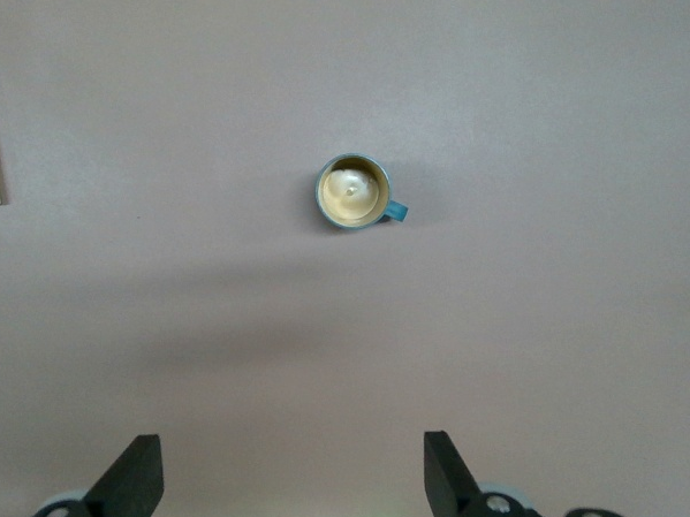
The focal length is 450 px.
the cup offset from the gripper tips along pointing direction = 42.7 cm
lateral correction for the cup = right
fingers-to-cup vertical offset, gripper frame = up by 13.1 cm
